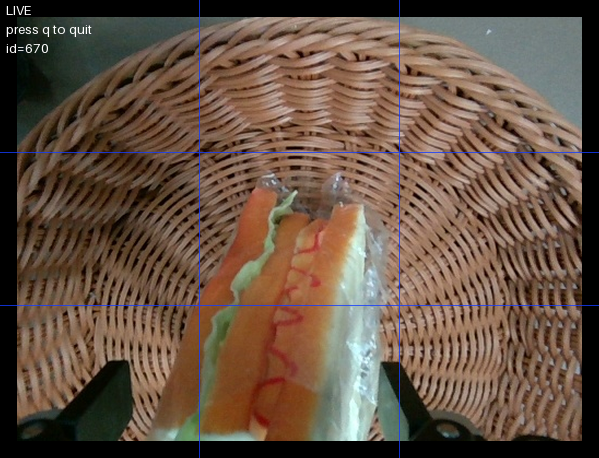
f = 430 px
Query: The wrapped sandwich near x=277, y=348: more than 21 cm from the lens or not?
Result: No.
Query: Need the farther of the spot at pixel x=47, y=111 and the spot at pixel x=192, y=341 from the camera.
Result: spot at pixel x=47, y=111
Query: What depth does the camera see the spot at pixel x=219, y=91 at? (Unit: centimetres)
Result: 17.0
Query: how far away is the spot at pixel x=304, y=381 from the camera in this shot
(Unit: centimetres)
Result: 10.6
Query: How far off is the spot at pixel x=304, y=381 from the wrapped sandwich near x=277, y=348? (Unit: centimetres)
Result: 1.2
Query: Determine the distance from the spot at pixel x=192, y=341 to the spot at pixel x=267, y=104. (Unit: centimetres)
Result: 10.7
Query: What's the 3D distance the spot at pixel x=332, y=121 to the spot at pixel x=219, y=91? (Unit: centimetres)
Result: 5.3
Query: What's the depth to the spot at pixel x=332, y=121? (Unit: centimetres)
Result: 19.5
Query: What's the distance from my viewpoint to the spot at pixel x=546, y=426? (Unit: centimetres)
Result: 20.4
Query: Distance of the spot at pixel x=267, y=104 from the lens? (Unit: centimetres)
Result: 18.4
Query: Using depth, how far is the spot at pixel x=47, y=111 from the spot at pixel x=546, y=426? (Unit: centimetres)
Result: 28.8
